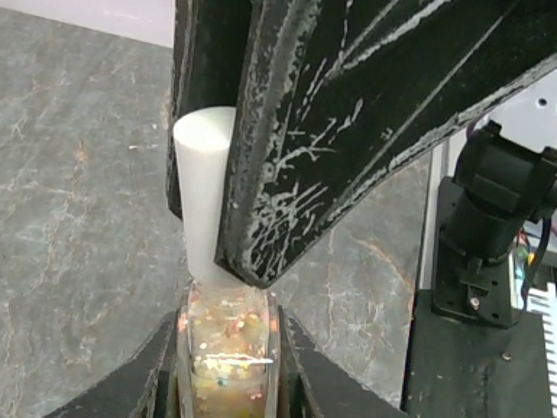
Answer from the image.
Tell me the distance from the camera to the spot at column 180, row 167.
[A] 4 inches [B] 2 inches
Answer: A
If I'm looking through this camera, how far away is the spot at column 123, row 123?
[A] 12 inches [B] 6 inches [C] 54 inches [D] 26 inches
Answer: D
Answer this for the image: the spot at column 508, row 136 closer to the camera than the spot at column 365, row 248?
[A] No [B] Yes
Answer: B
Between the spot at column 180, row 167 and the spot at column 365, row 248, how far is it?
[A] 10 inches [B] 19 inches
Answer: B
